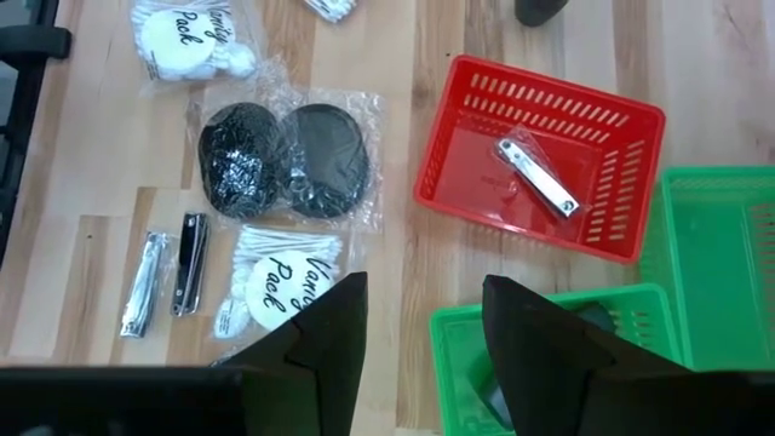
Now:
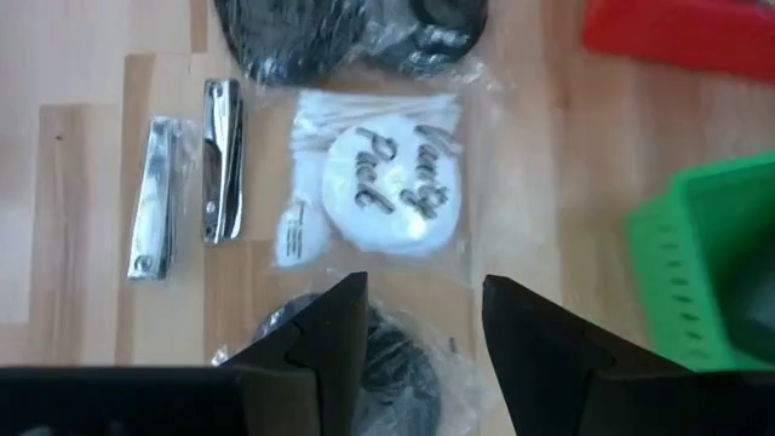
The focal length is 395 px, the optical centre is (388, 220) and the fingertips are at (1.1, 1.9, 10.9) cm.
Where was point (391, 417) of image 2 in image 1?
out of view
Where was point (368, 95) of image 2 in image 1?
[285, 231]
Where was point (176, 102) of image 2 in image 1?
[166, 220]
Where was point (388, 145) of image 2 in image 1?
[286, 270]
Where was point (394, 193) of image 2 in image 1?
[286, 300]
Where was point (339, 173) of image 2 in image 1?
[257, 283]
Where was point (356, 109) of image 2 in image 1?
[275, 241]
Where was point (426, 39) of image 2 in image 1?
[325, 199]
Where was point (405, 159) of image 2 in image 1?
[296, 279]
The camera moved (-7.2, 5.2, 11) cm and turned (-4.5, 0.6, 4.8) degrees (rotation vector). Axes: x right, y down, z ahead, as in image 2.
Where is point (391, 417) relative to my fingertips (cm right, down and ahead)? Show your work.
Match in image 1: out of view, so can't triangulate
Depth by eye ≈ 17.6 cm
Right of the camera = (x − centre x) × depth / focal length = (391 − 388) × 17.6 / 395 = 0.1 cm
Down from the camera = (y − centre y) × depth / focal length = (417 − 220) × 17.6 / 395 = 8.8 cm
From the fingertips = (right, down, depth) − fingertips = (0.1, 8.8, 17.6) − (1.1, 1.9, 10.9) = (-1.0, 6.9, 6.7) cm
Would closing now pinch that exact spot? no
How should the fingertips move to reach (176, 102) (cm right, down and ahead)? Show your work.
Match in image 1: (166, 220)
Lens distortion: small
With the camera's turn undone = (166, 220) rotated by (4.5, -0.6, -4.8) degrees = (160, 208)
Parallax in y = 208 − 102 = 106 px
Pixels from centre = 208 − 220 = -12 px
Depth = (focal length × move down − pixels from centre × move ahead) / parallax = (395 × 5.2 − (-12) × 11) / 106 = (2054 − (-132)) / 106 = 2186 / 106 = 20.6 cm
Right of the camera ≈ -11.2 cm
Down from the camera ≈ -6.2 cm
From the fingertips = (right, down, depth) − fingertips = (-11.2, -6.2, 20.6) − (1.1, 1.9, 10.9) = (-12.3, -8.1, 9.7) cm
Would closing now pinch that exact spot? no
